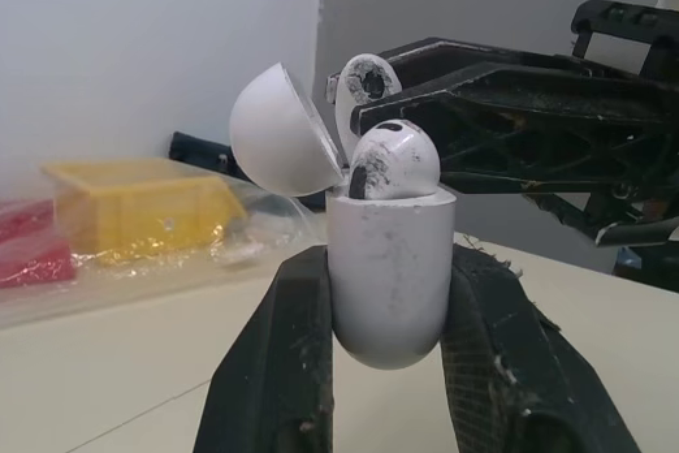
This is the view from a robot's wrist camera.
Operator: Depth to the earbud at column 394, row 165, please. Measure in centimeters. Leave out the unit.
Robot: 7.7
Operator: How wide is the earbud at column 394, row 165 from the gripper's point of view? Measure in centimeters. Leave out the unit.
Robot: 1.4
